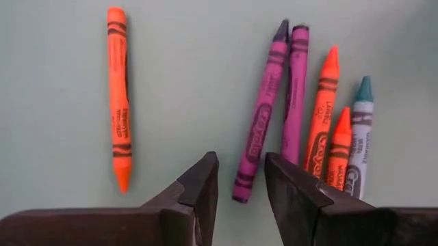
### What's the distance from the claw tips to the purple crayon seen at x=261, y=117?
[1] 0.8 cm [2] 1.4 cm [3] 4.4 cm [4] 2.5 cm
4

